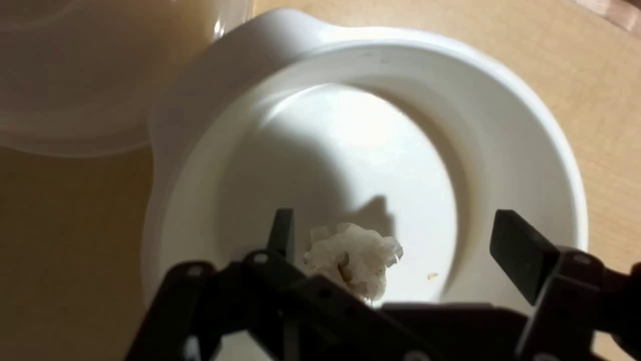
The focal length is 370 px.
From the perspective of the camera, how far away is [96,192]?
0.734ft

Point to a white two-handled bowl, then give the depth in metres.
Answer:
(500, 126), 0.198 metres

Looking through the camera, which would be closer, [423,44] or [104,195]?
[423,44]

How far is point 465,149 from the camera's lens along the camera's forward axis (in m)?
0.247

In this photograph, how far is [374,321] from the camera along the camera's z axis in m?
0.080

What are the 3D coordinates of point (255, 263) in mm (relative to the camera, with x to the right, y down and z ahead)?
(-21, 25, 112)

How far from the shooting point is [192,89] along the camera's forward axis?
144 mm

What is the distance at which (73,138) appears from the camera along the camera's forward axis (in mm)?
203

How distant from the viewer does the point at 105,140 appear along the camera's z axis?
0.212 metres

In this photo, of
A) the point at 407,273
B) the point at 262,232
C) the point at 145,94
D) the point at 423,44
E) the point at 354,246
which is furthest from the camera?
the point at 407,273

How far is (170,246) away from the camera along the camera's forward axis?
15.7cm

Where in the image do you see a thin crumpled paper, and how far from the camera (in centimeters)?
[368,255], 21.6 centimeters

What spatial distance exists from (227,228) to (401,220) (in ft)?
0.388

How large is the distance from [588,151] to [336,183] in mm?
191

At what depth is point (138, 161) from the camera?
0.738 feet

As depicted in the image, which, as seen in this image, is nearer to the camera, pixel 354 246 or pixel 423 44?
pixel 423 44

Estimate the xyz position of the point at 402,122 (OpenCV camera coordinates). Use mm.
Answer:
(53, -40, 245)

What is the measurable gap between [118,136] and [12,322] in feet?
0.442

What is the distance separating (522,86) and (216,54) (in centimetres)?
13.4
